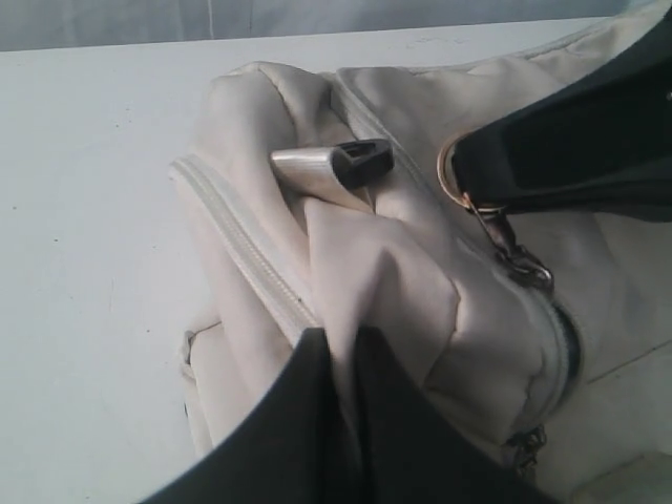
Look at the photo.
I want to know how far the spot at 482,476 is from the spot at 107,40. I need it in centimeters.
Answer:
Approximately 65.7 centimetres.
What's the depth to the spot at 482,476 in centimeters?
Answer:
Approximately 6.5 centimetres.
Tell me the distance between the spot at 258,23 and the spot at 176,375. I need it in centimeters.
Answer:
Approximately 48.0 centimetres.
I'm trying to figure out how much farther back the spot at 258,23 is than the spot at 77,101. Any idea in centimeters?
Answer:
Approximately 15.6 centimetres.
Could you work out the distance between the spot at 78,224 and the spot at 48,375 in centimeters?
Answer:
Approximately 12.4 centimetres.
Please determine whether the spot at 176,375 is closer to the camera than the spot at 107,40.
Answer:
Yep.
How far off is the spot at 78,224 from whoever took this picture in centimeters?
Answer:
Approximately 39.2 centimetres.
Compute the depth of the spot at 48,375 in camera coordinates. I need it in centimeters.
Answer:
Approximately 30.9 centimetres.
